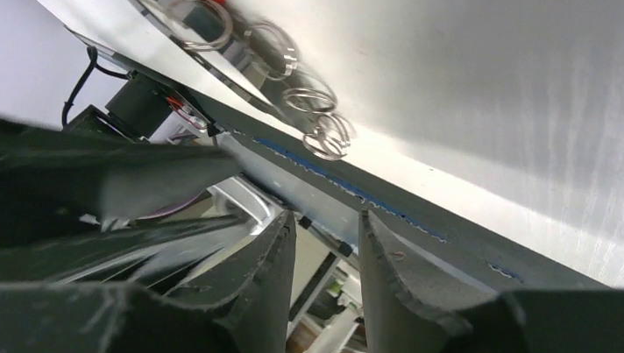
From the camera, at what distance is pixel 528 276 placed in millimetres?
195

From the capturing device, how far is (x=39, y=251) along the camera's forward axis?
12.5cm

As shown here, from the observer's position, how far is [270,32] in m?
0.14

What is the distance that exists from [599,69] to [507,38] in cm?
1.7

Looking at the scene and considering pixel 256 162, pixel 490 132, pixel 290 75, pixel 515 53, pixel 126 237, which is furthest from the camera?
pixel 256 162

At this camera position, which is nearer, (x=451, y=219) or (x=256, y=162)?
(x=451, y=219)

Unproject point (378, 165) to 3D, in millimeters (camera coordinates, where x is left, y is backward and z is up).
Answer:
(-35, -198, 6)

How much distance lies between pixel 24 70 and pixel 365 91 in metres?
0.73

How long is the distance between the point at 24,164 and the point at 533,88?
162 millimetres

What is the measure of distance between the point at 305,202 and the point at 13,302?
0.57m

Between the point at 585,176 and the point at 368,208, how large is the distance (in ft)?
0.71

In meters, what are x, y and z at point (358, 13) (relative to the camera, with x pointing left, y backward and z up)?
(-0.012, -0.097, 0.042)

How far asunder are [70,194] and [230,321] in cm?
13.7

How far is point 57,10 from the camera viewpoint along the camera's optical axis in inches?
20.72

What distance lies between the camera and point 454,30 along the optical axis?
0.260 feet

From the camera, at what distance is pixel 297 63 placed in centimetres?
15.1

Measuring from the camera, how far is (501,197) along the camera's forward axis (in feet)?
0.44

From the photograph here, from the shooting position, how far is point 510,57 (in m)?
0.07

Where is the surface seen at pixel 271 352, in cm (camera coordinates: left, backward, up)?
(0.9, -8.2, -3.8)

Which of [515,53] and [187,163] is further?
[187,163]

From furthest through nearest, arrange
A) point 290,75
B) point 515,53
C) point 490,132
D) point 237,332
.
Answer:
point 290,75
point 490,132
point 515,53
point 237,332

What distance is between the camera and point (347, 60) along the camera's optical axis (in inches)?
4.81

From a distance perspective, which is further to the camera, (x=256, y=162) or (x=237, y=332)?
(x=256, y=162)
